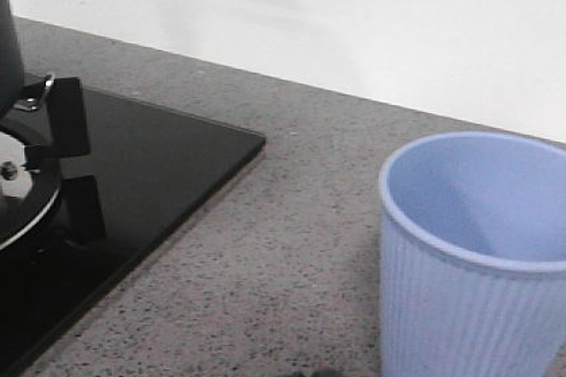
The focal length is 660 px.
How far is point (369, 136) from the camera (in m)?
0.475
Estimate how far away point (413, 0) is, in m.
0.469
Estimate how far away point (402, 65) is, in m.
0.499
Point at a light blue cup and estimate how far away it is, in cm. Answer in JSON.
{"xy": [506, 229], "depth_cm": 26.9}
